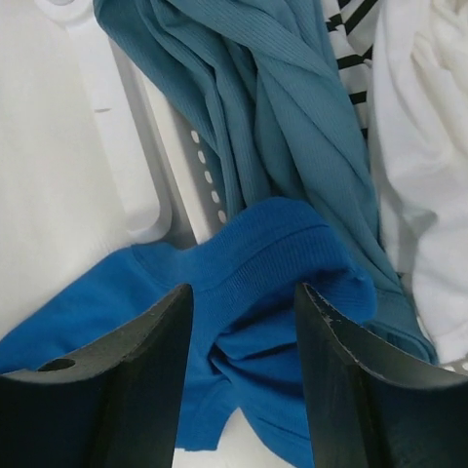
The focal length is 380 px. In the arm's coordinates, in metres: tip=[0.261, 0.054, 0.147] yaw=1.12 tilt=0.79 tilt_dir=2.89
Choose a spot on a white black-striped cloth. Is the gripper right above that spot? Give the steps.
White black-striped cloth: at (351, 19)
Spot straight below the gripper: (251, 279)
Error right in the image ≈ 0.042 m
Error up in the image ≈ 0.127 m
Image right, in the arm's axes = (cos(yaw), sin(yaw)) = (cos(1.12), sin(1.12)) = (0.436, 0.900)
Image up, in the arm's axes = (-sin(yaw), cos(yaw)) = (-0.900, 0.436)
Move = error right × image right + error up × image up = 0.042 × (0.436, 0.900) + 0.127 × (-0.900, 0.436) = (-0.096, 0.093) m
Goal = tip + move = (0.261, 0.054) + (-0.096, 0.093) = (0.165, 0.147) m
Distance to move = √((-0.096)² + 0.093²) = 0.134 m
Lined up (within 0.02 m)? 0.134 ≥ 0.02, so no
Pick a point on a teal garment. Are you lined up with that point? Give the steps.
Teal garment: at (247, 67)
Spot straight below the gripper: (251, 279)
Error right in the image ≈ -0.007 m
Error up in the image ≈ 0.098 m
Image right, in the arm's axes = (cos(yaw), sin(yaw)) = (cos(1.12), sin(1.12)) = (0.436, 0.900)
Image up, in the arm's axes = (-sin(yaw), cos(yaw)) = (-0.900, 0.436)
Move = error right × image right + error up × image up = -0.007 × (0.436, 0.900) + 0.098 × (-0.900, 0.436) = (-0.091, 0.036) m
Goal = tip + move = (0.261, 0.054) + (-0.091, 0.036) = (0.170, 0.090) m
Distance to move = √((-0.091)² + 0.036²) = 0.098 m
Lined up (within 0.02 m)? 0.098 ≥ 0.02, so no
